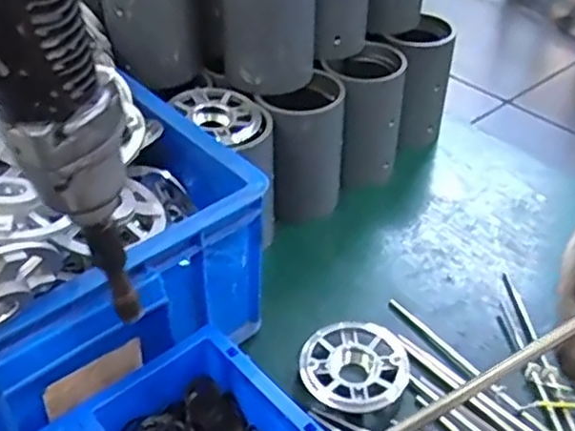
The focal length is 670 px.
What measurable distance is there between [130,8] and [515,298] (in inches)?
16.03

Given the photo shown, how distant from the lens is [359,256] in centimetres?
60.4

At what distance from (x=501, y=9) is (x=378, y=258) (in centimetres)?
238.7

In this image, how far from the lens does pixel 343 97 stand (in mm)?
592

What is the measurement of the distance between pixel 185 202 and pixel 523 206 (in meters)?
0.338

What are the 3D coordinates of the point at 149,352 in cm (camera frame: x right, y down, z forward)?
(-9.5, 9.4, 46.0)

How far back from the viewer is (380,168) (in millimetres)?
672

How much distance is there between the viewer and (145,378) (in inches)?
16.87

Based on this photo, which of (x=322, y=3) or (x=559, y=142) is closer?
(x=322, y=3)

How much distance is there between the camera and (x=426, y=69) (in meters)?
0.653

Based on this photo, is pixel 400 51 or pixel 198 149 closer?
pixel 198 149

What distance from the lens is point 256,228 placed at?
0.469 metres

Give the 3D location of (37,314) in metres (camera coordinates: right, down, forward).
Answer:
(-0.138, 0.054, 0.369)

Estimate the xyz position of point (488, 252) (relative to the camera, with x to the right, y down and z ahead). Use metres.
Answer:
(0.182, 0.033, 0.606)

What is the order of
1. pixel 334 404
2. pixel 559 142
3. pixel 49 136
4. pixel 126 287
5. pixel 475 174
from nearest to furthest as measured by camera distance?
pixel 49 136, pixel 126 287, pixel 334 404, pixel 475 174, pixel 559 142

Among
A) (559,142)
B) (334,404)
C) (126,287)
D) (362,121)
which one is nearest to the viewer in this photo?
(126,287)

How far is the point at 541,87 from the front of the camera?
7.297ft

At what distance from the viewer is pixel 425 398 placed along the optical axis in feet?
1.610

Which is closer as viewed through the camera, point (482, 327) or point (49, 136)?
point (49, 136)

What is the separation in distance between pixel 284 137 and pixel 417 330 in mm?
195

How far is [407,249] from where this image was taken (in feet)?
2.010

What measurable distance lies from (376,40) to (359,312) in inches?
10.67

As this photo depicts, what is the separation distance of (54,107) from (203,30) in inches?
15.49
